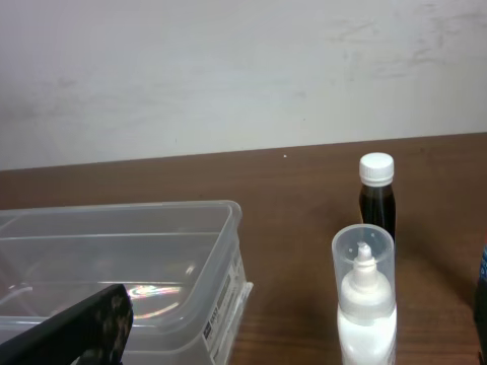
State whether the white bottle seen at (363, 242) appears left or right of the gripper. Right
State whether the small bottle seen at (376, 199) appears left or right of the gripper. Right
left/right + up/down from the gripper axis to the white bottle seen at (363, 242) Right by 3.5 centimetres; down by 2.1 centimetres
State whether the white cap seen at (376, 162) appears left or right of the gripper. Right
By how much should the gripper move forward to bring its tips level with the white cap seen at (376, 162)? Approx. 20.2 centimetres
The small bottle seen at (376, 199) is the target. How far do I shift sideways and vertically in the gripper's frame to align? Right by 7.9 centimetres; down by 6.8 centimetres
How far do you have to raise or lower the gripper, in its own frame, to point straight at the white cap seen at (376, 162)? Down by 3.5 centimetres
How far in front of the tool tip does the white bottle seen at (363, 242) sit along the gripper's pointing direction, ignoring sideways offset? Approx. 6.0 centimetres
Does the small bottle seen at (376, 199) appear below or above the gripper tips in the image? Above
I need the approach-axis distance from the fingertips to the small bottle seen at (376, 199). Approx. 19.5 centimetres
